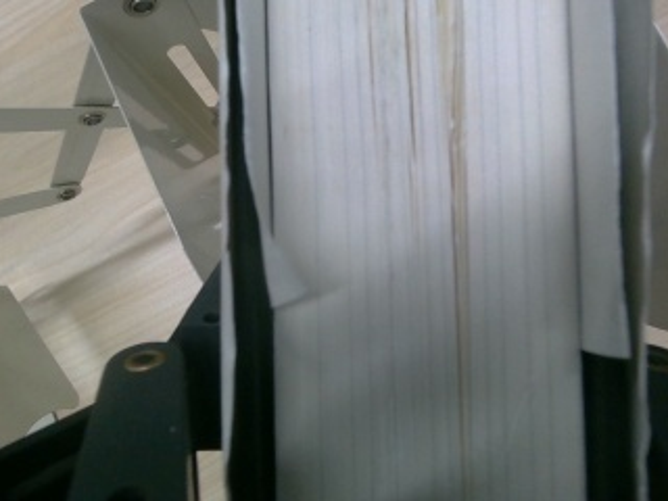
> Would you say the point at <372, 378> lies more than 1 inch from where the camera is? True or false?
True.
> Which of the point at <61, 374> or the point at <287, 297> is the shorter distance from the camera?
The point at <287, 297>.
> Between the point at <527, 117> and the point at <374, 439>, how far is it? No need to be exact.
2 inches.
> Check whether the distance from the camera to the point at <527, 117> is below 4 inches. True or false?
True.
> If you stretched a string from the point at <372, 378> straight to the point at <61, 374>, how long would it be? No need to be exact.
9 inches.
